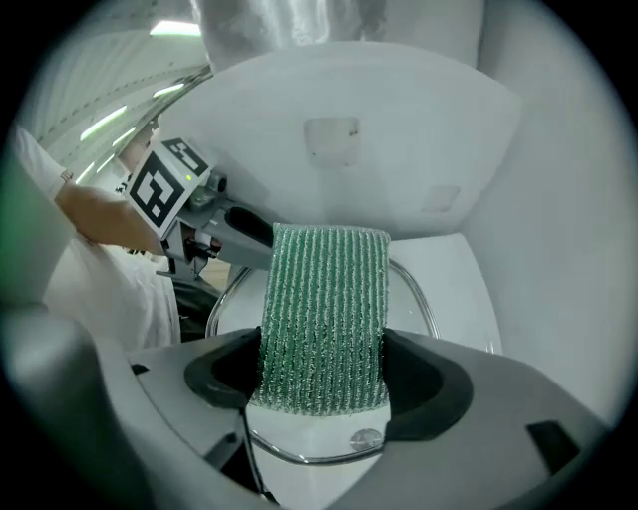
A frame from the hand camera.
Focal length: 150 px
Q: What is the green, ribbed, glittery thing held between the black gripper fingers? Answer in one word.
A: Sponge
Q: 1 in — is the surface at (409,348) closer than that to the camera? Write 1 for yes and 0 for no.
A: 0
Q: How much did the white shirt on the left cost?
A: I can't tell the shirt's price from a photo.
Q: How far is the surface at (409,348) away from the spot near (424,300) in inches? No need to be exact. Number only.
A: 6
Q: How far back is the surface at (447,216) relative to the surface at (376,236), as seen by the camera in inches? No need to be exact. Number only.
A: 5
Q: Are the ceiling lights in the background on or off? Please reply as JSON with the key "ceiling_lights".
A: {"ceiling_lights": "on"}
Q: the depth at the spot near (424,300) in inches? No need to be exact. Number only.
A: 7
